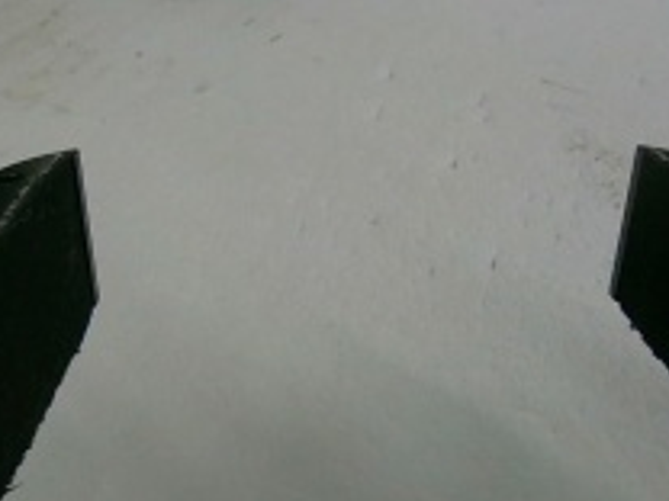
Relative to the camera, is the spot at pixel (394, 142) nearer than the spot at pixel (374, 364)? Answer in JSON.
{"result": false}
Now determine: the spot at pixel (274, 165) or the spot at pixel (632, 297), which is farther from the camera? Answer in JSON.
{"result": "spot at pixel (274, 165)"}
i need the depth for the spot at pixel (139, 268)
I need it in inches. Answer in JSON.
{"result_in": 6.4}
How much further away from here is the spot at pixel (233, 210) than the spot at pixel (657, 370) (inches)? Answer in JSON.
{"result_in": 1.4}
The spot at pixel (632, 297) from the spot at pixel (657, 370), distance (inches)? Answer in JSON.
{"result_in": 1.6}
